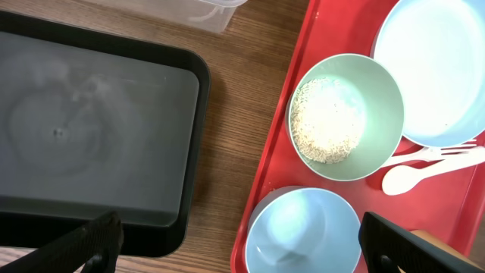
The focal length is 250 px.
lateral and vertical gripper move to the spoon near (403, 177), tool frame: right 19.2 centimetres, then down 9.9 centimetres
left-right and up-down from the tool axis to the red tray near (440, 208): right 25.6 centimetres, then down 15.0 centimetres
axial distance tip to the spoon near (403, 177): 17.0 centimetres
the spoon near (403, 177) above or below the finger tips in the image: above
